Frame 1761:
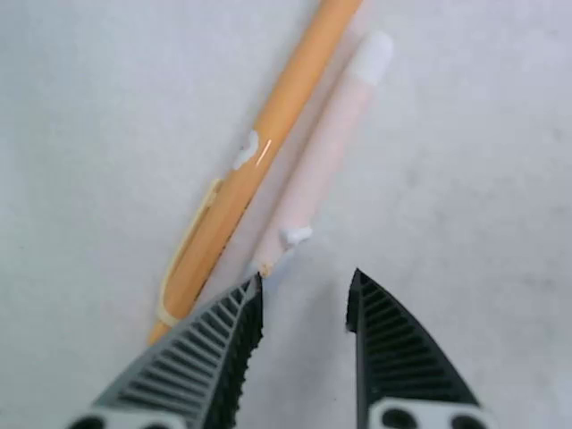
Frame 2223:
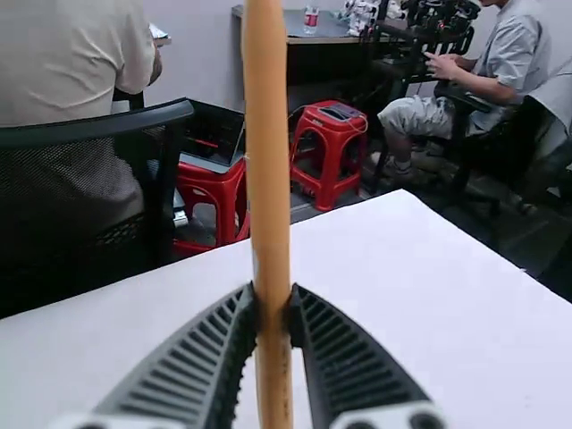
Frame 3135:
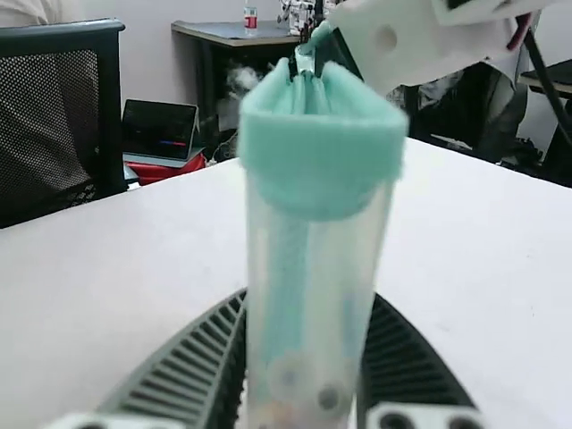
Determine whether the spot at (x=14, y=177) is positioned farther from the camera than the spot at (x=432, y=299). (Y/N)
Y
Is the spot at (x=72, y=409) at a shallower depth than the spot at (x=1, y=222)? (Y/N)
Y
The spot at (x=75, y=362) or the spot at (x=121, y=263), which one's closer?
the spot at (x=75, y=362)
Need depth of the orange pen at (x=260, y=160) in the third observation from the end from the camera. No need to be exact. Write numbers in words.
five inches
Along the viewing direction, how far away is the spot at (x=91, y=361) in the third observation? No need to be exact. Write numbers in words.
eleven inches
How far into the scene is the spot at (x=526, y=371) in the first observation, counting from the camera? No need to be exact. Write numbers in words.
five inches
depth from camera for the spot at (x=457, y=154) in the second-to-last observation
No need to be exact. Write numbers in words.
eighty-six inches
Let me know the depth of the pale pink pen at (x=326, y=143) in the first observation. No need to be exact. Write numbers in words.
five inches
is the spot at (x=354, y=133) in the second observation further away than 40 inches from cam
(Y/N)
Y
